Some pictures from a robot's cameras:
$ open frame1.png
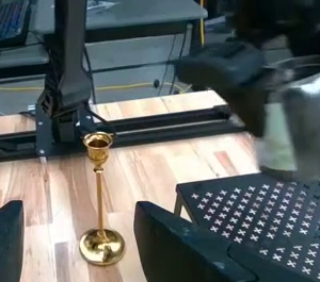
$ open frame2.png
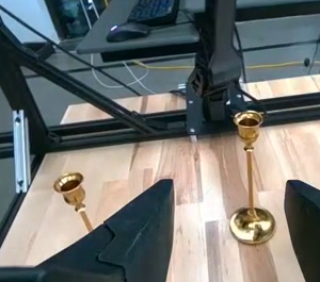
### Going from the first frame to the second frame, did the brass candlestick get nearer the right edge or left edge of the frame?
right edge

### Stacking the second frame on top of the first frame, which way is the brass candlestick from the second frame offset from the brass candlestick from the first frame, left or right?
right

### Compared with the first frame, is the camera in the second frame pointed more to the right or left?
left

